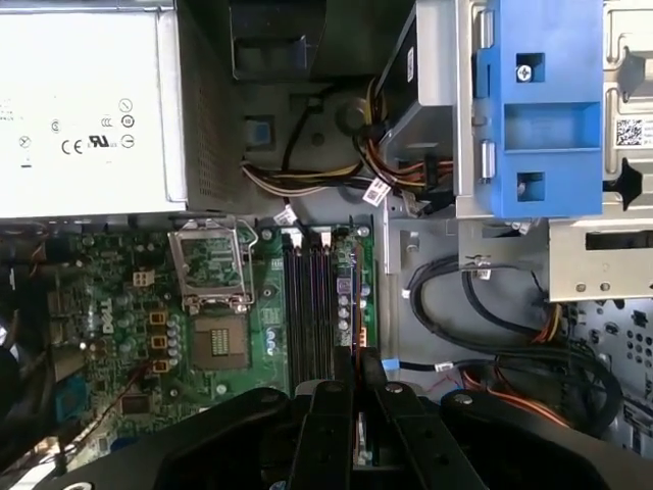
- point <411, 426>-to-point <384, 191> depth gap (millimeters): 184
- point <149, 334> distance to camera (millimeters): 303
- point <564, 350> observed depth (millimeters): 284
